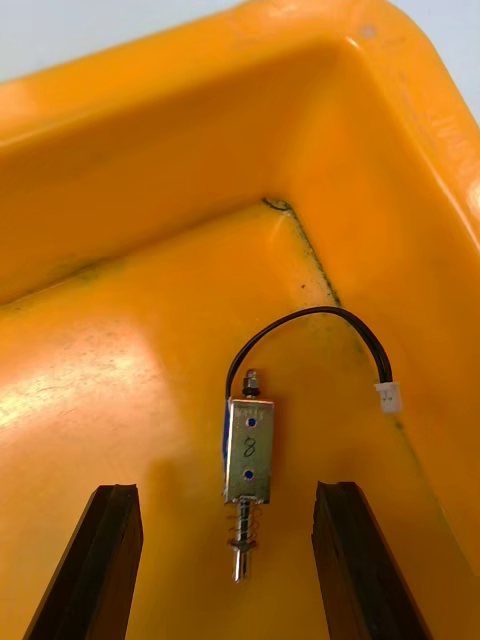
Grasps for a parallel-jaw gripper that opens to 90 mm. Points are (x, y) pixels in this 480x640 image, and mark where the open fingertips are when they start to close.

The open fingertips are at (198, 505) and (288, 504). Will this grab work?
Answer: Yes

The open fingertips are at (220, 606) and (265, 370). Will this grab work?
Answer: No

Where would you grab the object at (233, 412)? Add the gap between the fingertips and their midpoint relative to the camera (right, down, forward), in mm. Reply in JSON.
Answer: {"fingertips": [[188, 482], [298, 483]], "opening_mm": 36, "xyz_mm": [4, 56, 128]}

